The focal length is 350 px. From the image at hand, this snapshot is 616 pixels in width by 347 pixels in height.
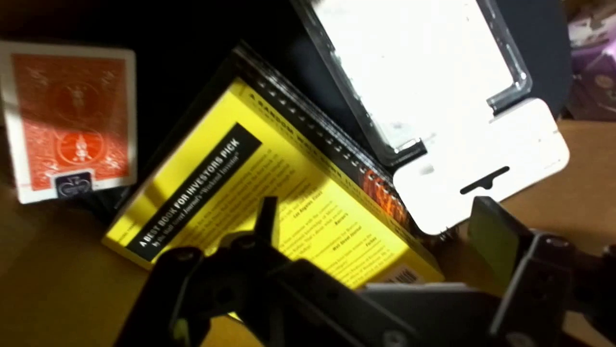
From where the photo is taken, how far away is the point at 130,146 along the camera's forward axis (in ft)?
0.758

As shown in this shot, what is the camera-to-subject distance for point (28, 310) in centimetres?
18.0

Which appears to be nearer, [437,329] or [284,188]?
[437,329]

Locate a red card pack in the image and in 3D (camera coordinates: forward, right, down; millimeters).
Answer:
(77,115), at (208, -137, -34)

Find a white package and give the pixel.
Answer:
(481, 169)

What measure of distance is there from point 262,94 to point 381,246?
0.129 meters

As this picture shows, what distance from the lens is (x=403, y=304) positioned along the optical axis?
90 mm

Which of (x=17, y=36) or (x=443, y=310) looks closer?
(x=443, y=310)

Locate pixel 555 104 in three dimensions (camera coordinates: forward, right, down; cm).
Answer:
(24.5, 17.0, -4.8)

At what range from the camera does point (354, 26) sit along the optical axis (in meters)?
0.231

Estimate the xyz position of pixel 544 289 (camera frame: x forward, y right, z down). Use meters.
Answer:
(0.087, 0.058, 0.029)

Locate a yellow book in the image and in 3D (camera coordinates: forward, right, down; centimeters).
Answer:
[288,193], at (22.4, -1.4, 1.2)

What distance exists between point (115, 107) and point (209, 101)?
57 millimetres

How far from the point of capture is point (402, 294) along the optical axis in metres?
0.094

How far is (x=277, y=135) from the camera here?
0.206 meters

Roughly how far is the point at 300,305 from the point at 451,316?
37 millimetres

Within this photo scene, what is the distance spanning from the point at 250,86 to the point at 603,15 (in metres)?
0.231

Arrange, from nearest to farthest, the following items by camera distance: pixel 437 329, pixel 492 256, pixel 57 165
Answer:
1. pixel 437 329
2. pixel 492 256
3. pixel 57 165

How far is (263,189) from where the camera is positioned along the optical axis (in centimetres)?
22.1

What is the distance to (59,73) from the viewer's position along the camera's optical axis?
195 millimetres
